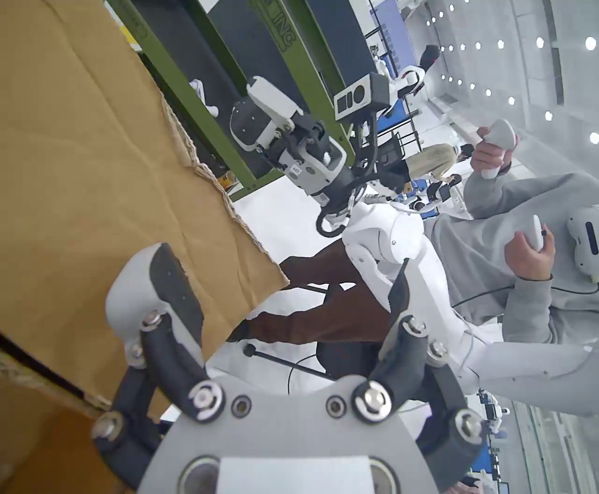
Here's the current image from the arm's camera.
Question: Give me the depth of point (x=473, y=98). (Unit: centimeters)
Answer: 477.5

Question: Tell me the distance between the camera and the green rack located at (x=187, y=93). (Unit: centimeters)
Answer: 62.6

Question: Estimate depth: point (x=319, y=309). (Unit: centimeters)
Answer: 85.4

